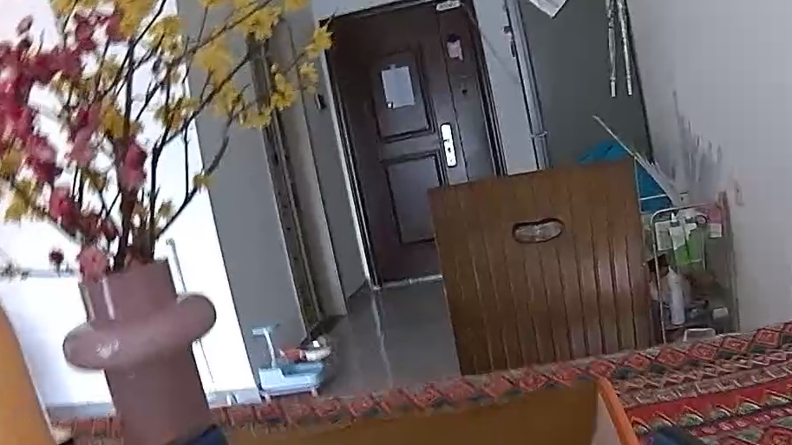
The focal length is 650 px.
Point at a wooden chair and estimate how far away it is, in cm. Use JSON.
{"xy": [544, 261], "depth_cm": 118.3}
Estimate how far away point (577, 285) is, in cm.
117.3
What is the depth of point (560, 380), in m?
0.623
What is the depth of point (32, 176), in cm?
41.3
